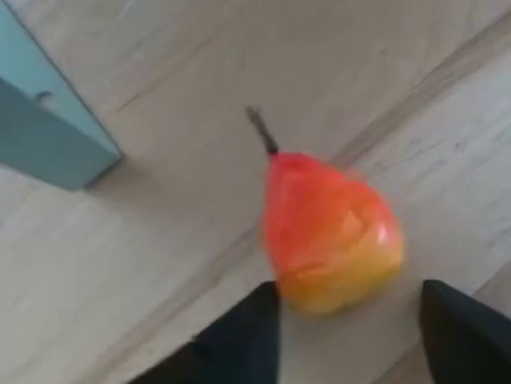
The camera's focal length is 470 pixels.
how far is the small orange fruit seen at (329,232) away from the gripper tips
0.7 in
